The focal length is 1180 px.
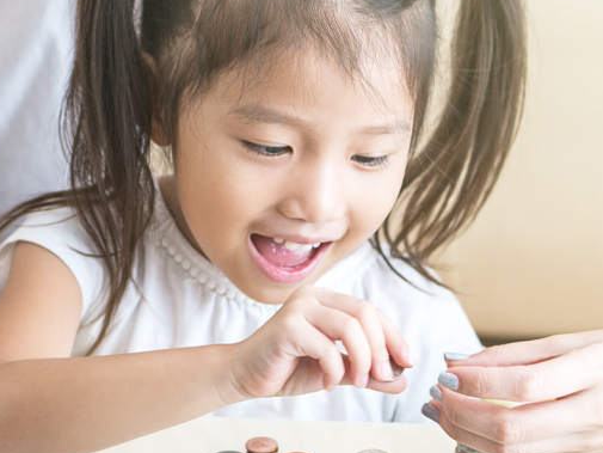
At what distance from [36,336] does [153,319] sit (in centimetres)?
21

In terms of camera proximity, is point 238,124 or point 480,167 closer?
point 238,124

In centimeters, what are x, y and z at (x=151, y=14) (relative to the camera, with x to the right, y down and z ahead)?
(-14, -21, 117)

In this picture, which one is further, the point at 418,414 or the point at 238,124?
the point at 418,414

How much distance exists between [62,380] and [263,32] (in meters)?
0.34

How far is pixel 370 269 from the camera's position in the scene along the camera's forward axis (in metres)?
1.37

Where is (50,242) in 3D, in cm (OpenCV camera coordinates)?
(-24, 1, 118)

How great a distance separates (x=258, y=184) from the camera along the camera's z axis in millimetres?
1063

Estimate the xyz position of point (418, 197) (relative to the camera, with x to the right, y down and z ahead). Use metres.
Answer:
(0.13, -0.03, 1.32)

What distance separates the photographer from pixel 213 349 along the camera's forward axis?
37.2 inches

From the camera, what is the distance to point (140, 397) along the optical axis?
959 millimetres

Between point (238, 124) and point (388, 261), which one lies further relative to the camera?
point (388, 261)

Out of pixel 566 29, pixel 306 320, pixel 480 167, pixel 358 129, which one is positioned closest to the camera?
pixel 306 320

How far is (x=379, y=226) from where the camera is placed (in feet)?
3.97

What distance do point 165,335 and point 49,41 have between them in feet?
1.41

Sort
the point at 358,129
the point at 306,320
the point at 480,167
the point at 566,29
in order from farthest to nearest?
the point at 566,29 > the point at 480,167 > the point at 358,129 > the point at 306,320

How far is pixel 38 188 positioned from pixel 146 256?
12.2 inches

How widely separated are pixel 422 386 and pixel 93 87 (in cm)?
49

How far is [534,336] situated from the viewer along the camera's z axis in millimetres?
2625

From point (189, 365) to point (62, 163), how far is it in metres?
0.65

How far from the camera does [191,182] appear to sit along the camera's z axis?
44.1 inches

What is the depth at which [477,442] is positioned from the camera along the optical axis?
858 millimetres

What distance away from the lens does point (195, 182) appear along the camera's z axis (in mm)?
1113
